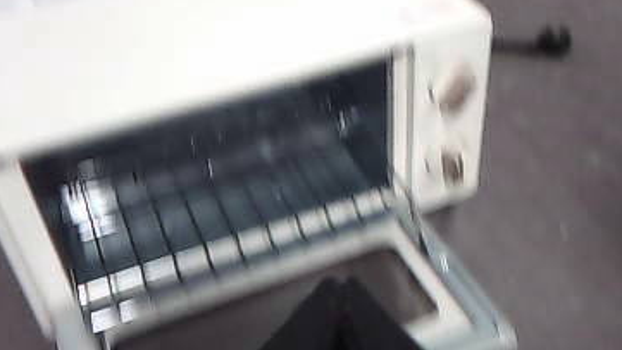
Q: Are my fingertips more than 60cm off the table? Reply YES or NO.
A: NO.
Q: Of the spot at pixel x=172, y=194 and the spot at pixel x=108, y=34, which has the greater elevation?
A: The spot at pixel x=108, y=34.
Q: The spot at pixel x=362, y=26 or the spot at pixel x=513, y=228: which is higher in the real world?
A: The spot at pixel x=362, y=26.
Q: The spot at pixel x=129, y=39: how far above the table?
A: Roughly 20.5cm.
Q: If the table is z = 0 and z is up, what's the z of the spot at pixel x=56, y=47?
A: Roughly 20.6cm.
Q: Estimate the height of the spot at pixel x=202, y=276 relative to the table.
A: Roughly 3.9cm.
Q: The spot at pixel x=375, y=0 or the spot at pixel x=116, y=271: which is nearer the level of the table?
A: The spot at pixel x=116, y=271.
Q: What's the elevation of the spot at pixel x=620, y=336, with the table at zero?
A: Roughly 0.0cm.
